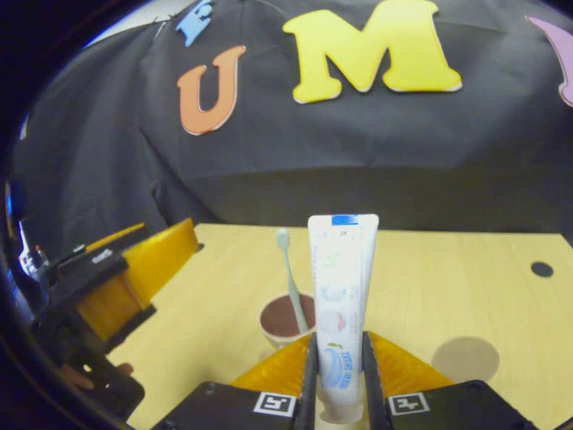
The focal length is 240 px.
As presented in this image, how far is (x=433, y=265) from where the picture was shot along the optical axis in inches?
15.44

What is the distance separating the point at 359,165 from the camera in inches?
16.87

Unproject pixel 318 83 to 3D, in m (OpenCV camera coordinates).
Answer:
(0.045, -0.296, 0.392)

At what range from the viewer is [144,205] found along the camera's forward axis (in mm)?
826

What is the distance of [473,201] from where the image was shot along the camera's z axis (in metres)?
0.353

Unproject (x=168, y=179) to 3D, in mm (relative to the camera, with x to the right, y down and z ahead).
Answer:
(-447, -154, 787)

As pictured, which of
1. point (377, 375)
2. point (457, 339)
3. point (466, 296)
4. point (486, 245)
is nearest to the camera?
point (377, 375)

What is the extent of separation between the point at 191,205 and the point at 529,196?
3.288ft

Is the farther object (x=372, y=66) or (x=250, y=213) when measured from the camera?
(x=250, y=213)

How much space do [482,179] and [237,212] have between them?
629mm

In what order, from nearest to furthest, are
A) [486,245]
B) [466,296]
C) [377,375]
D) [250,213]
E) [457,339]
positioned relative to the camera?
1. [377,375]
2. [457,339]
3. [466,296]
4. [486,245]
5. [250,213]

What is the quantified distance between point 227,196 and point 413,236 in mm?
519

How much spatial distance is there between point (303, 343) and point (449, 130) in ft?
1.349

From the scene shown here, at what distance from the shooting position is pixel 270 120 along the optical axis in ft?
1.588

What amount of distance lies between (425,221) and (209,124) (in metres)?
0.618

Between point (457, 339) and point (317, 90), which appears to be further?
point (317, 90)

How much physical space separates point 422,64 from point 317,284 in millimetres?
433

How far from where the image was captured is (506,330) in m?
0.188

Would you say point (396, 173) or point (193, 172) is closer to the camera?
point (396, 173)

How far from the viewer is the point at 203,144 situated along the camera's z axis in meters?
0.626

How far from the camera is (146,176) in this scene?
784mm

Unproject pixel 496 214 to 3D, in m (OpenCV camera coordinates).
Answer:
(0.424, -0.010, 0.337)

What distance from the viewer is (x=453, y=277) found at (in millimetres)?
341
